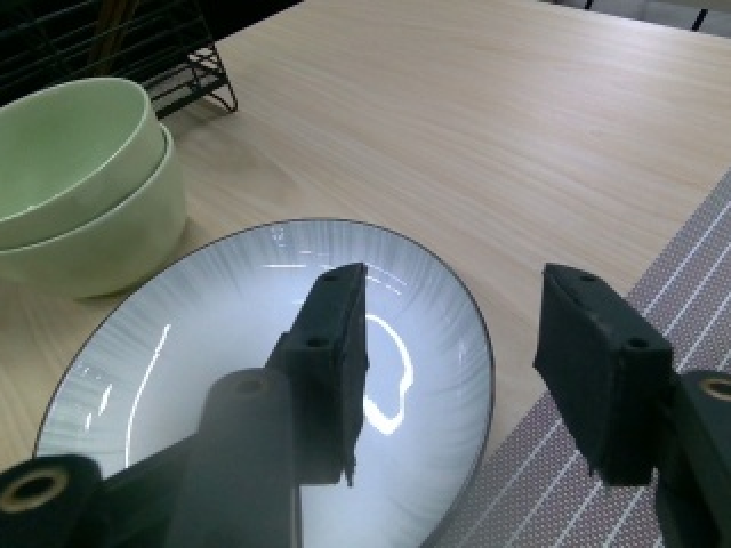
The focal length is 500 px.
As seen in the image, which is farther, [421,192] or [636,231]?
[421,192]

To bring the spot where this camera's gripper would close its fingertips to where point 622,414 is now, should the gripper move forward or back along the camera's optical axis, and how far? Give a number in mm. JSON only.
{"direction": "back", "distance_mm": 41}

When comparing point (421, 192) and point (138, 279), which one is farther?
point (421, 192)

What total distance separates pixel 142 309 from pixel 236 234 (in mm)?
56

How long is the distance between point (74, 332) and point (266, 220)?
12.5 centimetres

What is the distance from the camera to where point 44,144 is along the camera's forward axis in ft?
1.043

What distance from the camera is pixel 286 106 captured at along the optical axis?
42.7 cm

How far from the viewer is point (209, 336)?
0.829ft

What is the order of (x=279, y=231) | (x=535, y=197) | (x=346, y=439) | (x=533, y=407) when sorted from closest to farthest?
(x=346, y=439)
(x=533, y=407)
(x=279, y=231)
(x=535, y=197)

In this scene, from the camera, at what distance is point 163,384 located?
0.238 meters

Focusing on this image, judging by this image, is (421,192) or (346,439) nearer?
(346,439)

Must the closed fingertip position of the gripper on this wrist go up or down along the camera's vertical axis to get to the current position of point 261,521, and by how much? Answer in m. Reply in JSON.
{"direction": "down", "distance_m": 0.018}

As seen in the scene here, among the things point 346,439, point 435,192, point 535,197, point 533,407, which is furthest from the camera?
point 435,192

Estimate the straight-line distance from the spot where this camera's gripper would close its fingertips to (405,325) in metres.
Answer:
0.119

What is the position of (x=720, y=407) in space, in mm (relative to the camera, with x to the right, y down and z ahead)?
(45, 17, 58)

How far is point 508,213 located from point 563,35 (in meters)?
0.246

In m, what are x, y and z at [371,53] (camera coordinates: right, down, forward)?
(0.006, -0.209, 0.469)

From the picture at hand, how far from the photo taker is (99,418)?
0.718 ft

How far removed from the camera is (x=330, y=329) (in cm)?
7.9

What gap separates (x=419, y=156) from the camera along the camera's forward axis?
345 millimetres

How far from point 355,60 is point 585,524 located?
42.1 cm

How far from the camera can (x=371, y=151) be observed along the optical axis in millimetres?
360

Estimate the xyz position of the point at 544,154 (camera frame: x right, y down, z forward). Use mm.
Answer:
(121, -81, 323)

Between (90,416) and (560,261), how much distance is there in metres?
0.233

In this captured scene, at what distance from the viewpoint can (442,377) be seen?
0.203m

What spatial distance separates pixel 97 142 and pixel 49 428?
190 mm

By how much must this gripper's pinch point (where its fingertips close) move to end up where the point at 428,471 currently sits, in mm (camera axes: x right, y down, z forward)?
(4, 66, 68)
